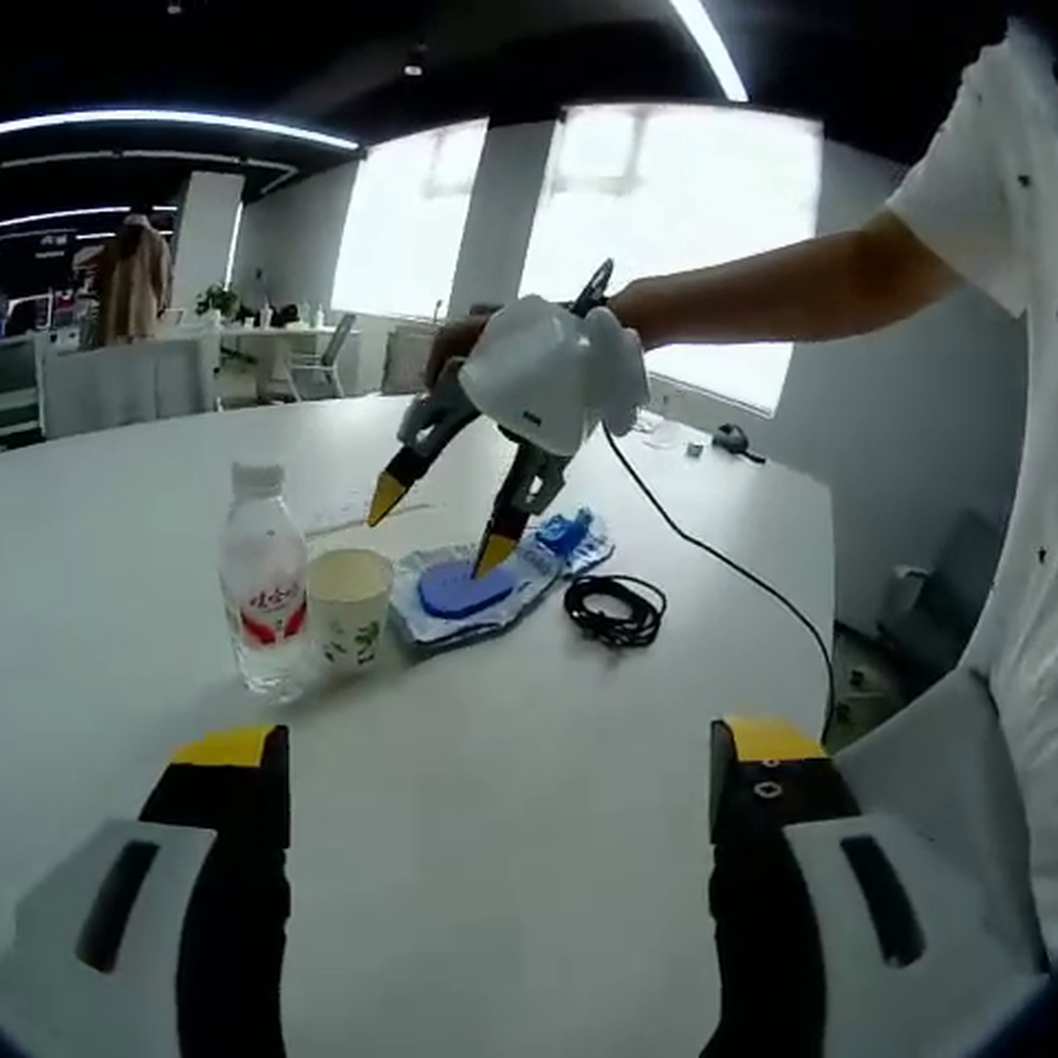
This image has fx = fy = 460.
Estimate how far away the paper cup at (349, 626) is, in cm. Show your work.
Actual span ≈ 9.4 cm
Edge pixels: (349, 549), (349, 671)
Span in the image = 671 − 549 = 122 px
Distance from the camera = focal length × actual span ÷ span in the image = 460 × 9.4 ÷ 122 = 35.4 cm
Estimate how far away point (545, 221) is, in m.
2.593
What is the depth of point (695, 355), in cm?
226.6
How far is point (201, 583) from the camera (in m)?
0.386
